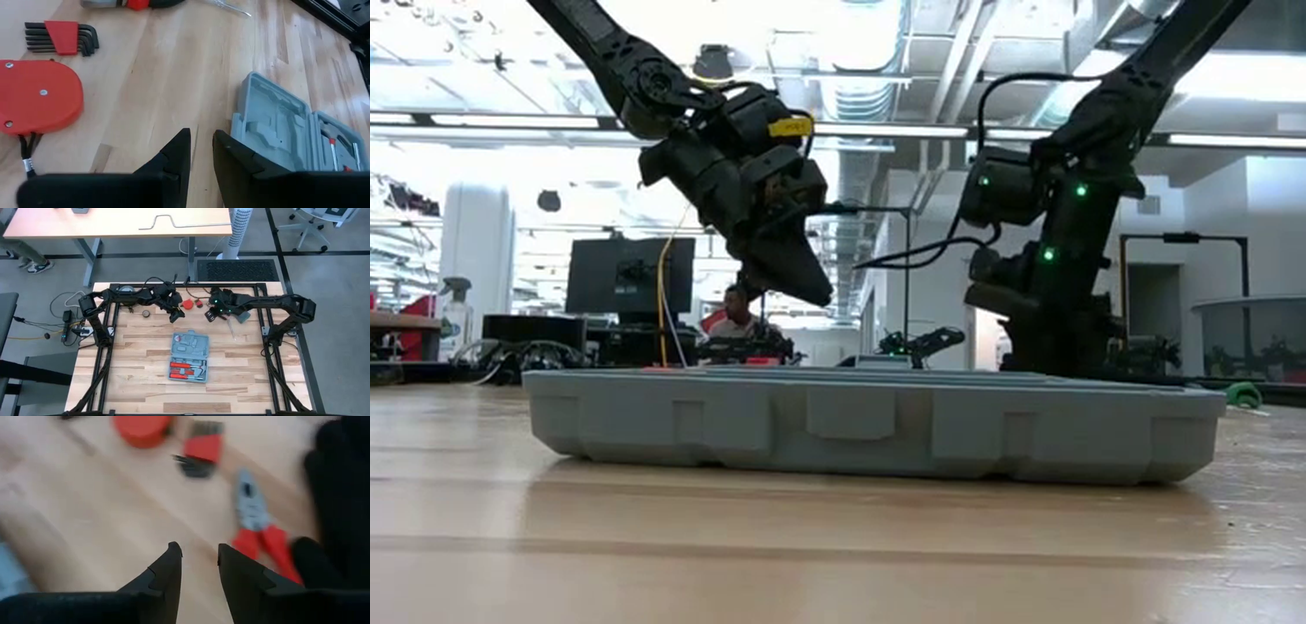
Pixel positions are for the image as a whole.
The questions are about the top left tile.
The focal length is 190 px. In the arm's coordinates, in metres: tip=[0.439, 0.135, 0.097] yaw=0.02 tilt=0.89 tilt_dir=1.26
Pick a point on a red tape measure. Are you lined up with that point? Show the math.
Red tape measure: pixel (38, 98)
Going straight down, the gripper lands at: (162, 164)
Offset right in the picture ≈ -0.108 m
Offset up in the picture ≈ 0.036 m
Picture right, in the arm's axes = (cos(yaw), sin(yaw)) = (cos(0.02), sin(0.02)) = (1.000, 0.020)
Picture up, in the arm's axes = (-sin(yaw), cos(yaw)) = (-0.020, 1.000)
Move = offset right × picture right + offset up × picture up = -0.108 × (1.000, 0.020) + 0.036 × (-0.020, 1.000) = (-0.109, 0.034) m
New position = tip + move = (0.439, 0.135) + (-0.109, 0.034) = (0.330, 0.169) m
Length of the move = √((-0.109)² + 0.034²) = 0.114 m
Lined up (within 0.02 m)? 0.114 ≥ 0.02, so no
